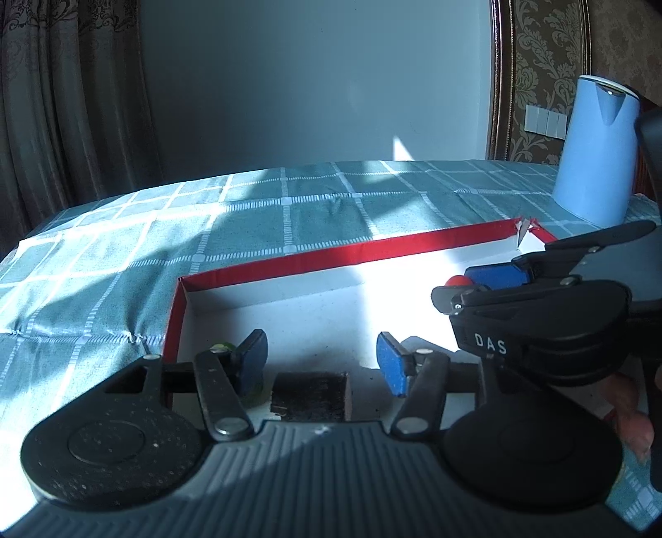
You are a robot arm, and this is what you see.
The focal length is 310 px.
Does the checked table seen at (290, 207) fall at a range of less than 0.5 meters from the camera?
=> Yes
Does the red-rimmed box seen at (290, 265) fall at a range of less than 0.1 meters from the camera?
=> No
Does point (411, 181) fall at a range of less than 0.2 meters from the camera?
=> No
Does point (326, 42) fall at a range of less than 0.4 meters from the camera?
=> No
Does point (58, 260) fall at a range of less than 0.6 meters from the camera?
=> Yes
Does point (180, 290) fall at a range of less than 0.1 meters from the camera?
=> No
